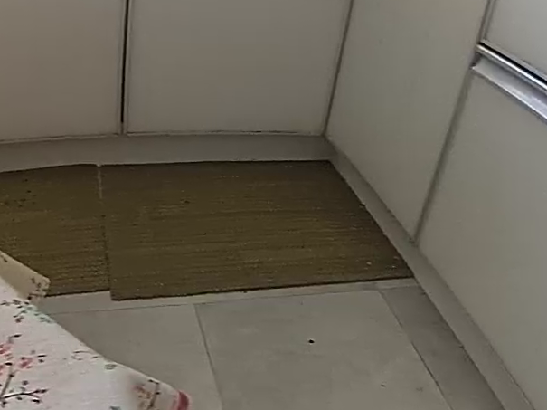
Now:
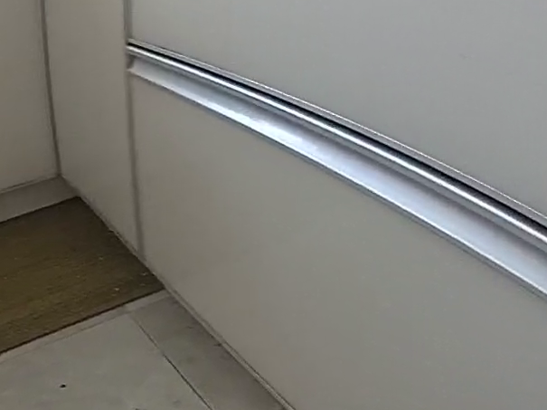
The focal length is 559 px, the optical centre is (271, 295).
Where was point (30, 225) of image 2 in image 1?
[279, 174]
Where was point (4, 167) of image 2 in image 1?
[273, 111]
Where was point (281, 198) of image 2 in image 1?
out of view
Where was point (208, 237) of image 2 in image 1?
[514, 247]
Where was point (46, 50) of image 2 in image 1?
[347, 14]
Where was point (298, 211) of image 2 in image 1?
out of view
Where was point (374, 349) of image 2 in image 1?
out of view
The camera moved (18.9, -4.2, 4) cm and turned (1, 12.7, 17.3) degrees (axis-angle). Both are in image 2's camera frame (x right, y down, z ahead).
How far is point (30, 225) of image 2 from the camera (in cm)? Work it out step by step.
Same point in image 1: (279, 174)
Lens distortion: too large to triangulate
Depth by eye: about 103.7 cm
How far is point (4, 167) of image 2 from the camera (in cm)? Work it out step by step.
Same point in image 1: (273, 111)
Lens distortion: too large to triangulate
Depth by eye: about 97.1 cm
